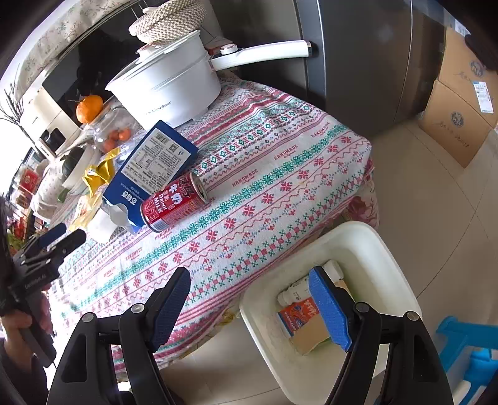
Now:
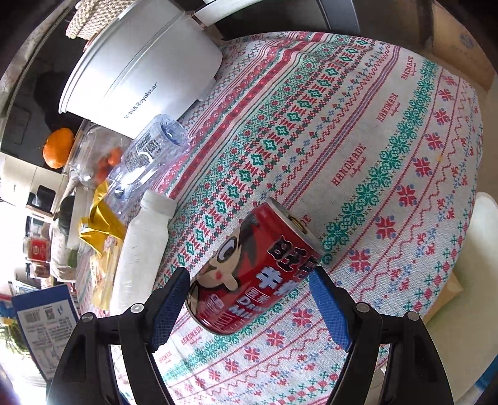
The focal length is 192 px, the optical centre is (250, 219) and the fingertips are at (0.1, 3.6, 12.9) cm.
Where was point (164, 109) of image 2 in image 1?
[170, 118]
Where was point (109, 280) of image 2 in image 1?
[94, 210]
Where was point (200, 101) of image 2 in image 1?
[193, 120]
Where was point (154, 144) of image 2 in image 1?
[155, 139]
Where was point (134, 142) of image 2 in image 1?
[144, 132]
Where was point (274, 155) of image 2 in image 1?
[212, 165]
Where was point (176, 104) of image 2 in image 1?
[178, 117]
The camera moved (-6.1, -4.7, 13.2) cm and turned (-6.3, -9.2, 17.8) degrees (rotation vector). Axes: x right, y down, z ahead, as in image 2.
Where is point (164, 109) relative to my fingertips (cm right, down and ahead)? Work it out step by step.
Match in image 1: (170, 118)
Lens distortion: too large to triangulate
Estimated depth ≈ 19.9 cm
Right of the camera ≈ -11.0 cm
Down from the camera ≈ -14.1 cm
Offset = (right, down, depth) − fingertips = (-11.0, -14.1, 19.9) − (0.1, 3.6, 12.9) = (-11.1, -17.7, 7.0) cm
Would the fingertips close on that exact spot? no
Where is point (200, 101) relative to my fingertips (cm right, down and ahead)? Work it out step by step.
Match in image 1: (193, 120)
Lens distortion: too large to triangulate
Estimated depth ≈ 22.9 cm
Right of the camera ≈ -7.1 cm
Down from the camera ≈ -16.8 cm
Offset = (right, down, depth) − fingertips = (-7.1, -16.8, 22.9) − (0.1, 3.6, 12.9) = (-7.2, -20.4, 10.0) cm
Would the fingertips close on that exact spot? no
